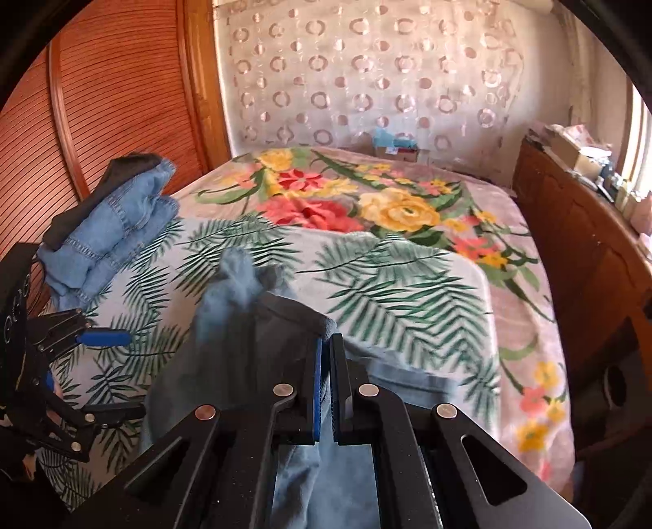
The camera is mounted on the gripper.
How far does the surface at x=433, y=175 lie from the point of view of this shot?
About 1060 mm.
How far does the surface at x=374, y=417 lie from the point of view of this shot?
About 66 mm.
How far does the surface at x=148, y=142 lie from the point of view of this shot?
About 761 mm.
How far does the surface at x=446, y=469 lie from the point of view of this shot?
About 45 mm.
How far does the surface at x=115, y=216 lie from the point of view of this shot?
About 249 mm.
